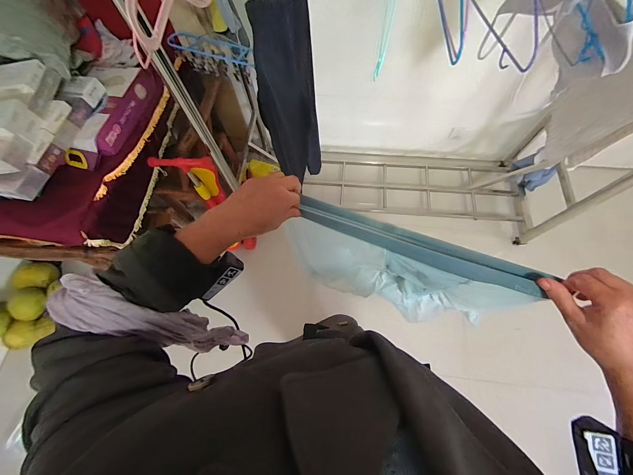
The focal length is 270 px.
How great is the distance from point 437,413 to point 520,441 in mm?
1588

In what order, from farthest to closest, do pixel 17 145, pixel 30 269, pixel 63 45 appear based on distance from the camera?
pixel 30 269
pixel 63 45
pixel 17 145

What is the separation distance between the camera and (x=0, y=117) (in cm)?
70.6

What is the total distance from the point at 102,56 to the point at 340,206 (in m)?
1.246

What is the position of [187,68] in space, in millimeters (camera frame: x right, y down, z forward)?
(-593, -775, 1235)

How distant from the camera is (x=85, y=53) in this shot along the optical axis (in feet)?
3.042

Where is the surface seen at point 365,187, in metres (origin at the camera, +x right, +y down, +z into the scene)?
(0.289, -0.295, 1.574)

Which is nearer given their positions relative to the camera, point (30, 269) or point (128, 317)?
point (128, 317)

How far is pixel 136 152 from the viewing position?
94.7 cm

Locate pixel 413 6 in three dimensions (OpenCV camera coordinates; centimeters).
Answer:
(40.0, -95.6, 111.2)

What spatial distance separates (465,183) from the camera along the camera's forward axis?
5.281 ft

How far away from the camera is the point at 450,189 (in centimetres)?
161.2

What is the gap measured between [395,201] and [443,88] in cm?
62.0

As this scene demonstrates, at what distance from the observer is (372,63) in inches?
51.62

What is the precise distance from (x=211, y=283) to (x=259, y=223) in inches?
4.28

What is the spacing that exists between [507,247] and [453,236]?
28.3cm

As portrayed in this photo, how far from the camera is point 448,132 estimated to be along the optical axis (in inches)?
62.70

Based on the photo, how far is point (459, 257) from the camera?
0.382m

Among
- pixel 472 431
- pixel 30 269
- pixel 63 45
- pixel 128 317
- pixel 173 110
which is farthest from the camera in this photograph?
pixel 30 269

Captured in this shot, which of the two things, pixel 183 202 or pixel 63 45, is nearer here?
pixel 63 45

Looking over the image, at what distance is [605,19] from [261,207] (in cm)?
61.5

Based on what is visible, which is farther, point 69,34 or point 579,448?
point 69,34

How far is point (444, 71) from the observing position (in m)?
1.319
